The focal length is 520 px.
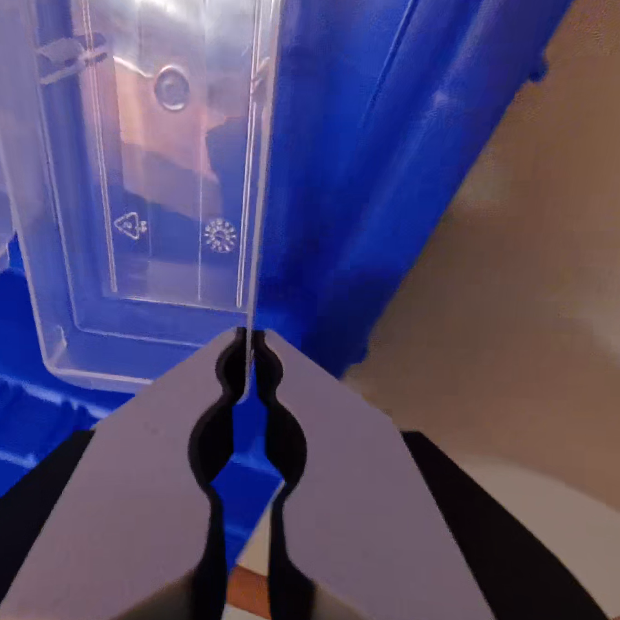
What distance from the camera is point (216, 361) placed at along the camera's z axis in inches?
4.55

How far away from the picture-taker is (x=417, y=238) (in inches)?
4.86

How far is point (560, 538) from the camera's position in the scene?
27.1 cm

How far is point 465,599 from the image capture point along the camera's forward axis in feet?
0.216

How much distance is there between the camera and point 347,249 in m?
0.129

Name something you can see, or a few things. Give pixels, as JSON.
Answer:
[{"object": "clear plastic drawer", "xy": [164, 105]}]

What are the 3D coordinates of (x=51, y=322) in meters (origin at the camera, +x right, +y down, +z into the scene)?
(-0.082, 0.005, 0.156)

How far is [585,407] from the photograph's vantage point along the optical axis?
0.216 m

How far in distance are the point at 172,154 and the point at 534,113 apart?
9.9cm

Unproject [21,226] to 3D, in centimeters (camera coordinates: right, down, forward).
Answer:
(-8.0, -2.2, 13.9)

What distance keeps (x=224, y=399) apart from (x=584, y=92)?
0.121 meters

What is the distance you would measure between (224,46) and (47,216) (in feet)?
0.219

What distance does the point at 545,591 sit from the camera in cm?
6.8

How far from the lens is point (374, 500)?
8.1 centimetres
